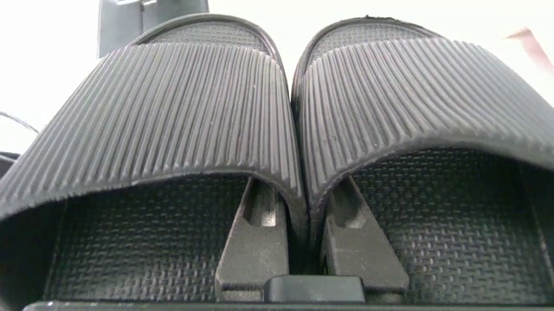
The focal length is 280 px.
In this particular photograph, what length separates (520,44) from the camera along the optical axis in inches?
23.50

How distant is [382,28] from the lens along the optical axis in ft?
0.470

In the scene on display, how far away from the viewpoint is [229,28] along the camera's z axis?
0.140 m

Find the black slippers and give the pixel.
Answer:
(208, 103)
